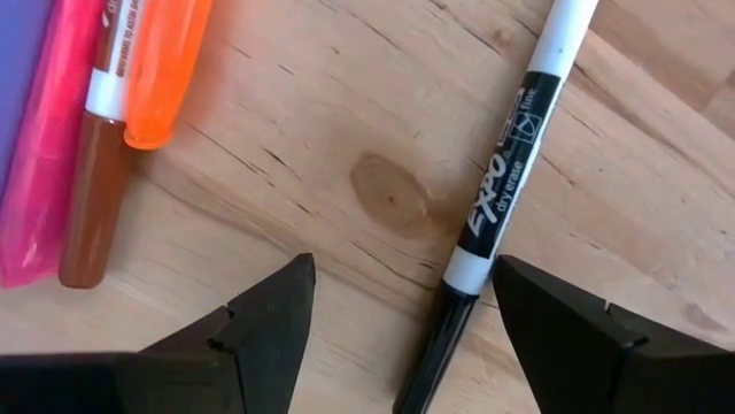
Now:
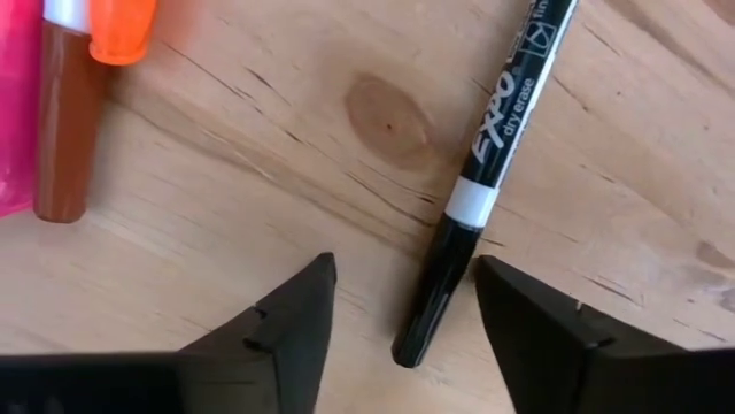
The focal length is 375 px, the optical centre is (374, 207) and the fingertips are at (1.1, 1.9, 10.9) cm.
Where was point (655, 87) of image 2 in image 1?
[633, 164]
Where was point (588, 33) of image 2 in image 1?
[571, 118]
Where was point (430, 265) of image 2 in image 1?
[430, 326]
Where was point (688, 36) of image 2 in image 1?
[660, 120]
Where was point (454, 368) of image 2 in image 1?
out of view
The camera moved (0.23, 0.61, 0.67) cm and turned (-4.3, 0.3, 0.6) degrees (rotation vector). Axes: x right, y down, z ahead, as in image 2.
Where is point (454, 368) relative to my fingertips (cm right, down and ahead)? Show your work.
Same point in image 1: out of view, so can't triangulate
Depth ~ 12.4 cm
Right of the camera = (x - centre x) * depth / focal length = (454 - 374) * 12.4 / 375 = 2.6 cm
Down from the camera = (y - centre y) * depth / focal length = (368 - 207) * 12.4 / 375 = 5.3 cm
From the fingertips = (right, down, depth) - fingertips = (2.6, 5.3, 12.4) - (1.1, 1.9, 10.9) = (1.5, 3.4, 1.5) cm
Between the fingers? no
